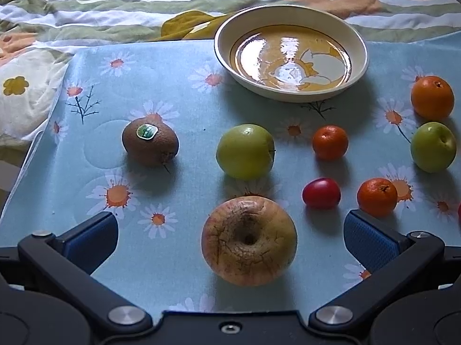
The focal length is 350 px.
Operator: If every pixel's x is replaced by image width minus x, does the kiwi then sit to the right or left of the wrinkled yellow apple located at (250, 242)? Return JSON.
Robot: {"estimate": "right"}
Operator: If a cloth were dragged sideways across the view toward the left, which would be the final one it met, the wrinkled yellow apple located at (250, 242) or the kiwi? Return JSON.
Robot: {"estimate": "the kiwi"}
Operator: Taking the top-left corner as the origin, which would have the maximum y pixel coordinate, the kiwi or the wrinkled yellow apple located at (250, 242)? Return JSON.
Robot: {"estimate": "the wrinkled yellow apple"}
